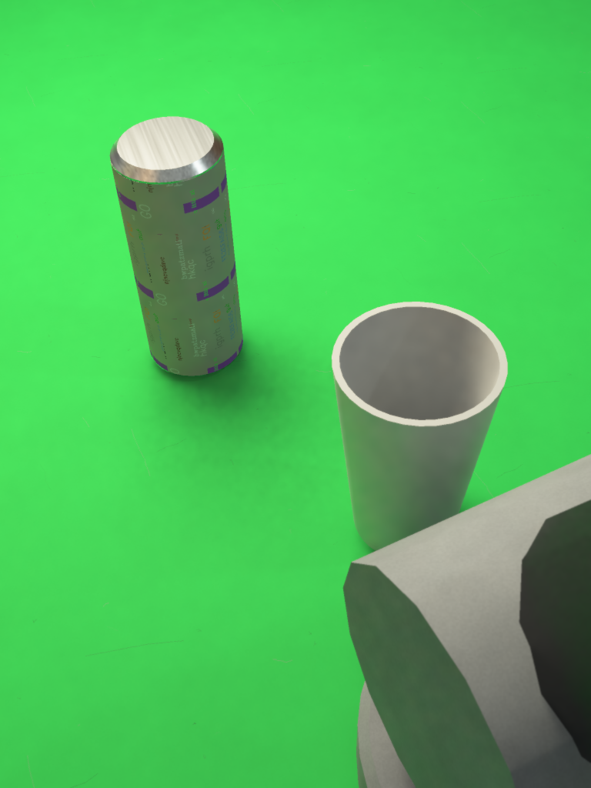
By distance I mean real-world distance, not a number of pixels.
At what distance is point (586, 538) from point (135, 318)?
0.375m

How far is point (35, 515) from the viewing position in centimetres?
44.4

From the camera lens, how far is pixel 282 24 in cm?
79.0

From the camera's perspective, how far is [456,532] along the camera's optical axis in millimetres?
263

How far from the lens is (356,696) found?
377mm

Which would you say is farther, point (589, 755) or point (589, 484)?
point (589, 484)

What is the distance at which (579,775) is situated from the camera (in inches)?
8.82

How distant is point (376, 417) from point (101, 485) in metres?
0.176

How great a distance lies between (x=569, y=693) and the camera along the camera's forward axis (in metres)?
0.210

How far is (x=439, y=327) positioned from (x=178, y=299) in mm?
141

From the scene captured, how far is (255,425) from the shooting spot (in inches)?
18.87

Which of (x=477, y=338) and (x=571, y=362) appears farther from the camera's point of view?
(x=571, y=362)

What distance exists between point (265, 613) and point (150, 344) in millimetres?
170

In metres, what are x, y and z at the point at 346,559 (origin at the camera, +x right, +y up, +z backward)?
(0.024, -0.077, -0.422)

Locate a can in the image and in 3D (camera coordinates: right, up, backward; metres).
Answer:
(180, 242), at (-0.055, 0.072, -0.432)

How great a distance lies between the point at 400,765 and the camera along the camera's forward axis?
1.061ft

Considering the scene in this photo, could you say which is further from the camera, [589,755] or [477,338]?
[477,338]

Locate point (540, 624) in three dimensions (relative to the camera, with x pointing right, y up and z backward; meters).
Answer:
(0.060, -0.056, -0.221)
